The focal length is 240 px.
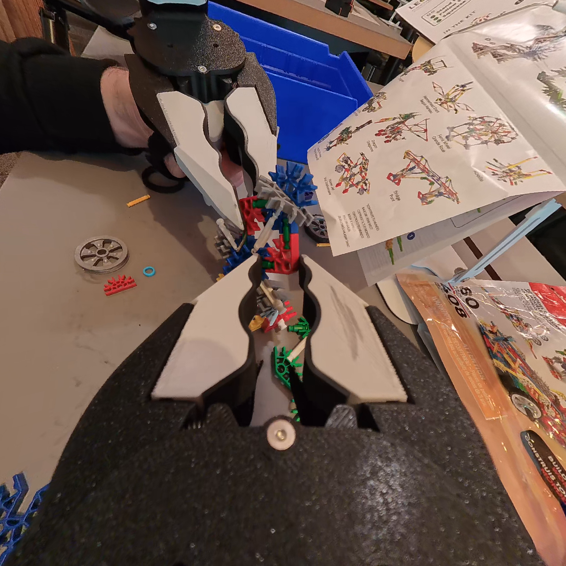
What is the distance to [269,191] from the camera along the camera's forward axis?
4.92 inches

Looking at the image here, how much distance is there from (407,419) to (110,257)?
248 mm

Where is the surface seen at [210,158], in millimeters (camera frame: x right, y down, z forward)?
(-46, -78, 149)

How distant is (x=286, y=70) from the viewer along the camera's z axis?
1.407 ft

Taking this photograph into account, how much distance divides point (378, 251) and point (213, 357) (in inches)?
8.18

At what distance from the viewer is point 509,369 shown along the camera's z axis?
0.255 m

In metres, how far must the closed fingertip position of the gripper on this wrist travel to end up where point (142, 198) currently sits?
0.197

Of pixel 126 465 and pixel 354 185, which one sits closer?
pixel 126 465

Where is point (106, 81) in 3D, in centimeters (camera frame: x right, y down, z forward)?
(-16.1, -18.4, 21.7)

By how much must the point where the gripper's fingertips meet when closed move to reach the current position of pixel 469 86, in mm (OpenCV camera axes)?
(146, -139, 34)

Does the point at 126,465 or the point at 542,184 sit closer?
the point at 126,465

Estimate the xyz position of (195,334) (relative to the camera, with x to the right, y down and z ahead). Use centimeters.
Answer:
(-3.0, 1.8, 8.1)

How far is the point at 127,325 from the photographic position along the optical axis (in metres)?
0.188

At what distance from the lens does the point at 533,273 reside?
390 millimetres

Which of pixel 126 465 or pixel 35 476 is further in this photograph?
pixel 35 476

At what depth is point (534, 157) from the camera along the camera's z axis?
0.153 metres

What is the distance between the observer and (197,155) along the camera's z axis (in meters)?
0.147

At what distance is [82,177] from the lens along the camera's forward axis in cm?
25.3

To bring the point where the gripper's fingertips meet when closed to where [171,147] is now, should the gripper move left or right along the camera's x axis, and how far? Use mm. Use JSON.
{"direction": "left", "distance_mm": 69}

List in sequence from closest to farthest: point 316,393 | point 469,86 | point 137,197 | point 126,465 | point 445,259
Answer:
1. point 126,465
2. point 316,393
3. point 469,86
4. point 137,197
5. point 445,259

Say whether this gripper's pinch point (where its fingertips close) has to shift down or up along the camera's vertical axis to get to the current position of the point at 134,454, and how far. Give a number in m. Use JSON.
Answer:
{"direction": "down", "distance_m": 0.052}

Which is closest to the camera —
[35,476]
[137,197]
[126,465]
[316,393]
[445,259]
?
[126,465]

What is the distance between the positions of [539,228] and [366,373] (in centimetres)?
153.4

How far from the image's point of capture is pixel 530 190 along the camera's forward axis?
139mm

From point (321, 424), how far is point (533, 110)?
0.886 feet

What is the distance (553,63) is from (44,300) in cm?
42.3

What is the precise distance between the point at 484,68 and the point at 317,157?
0.142 m
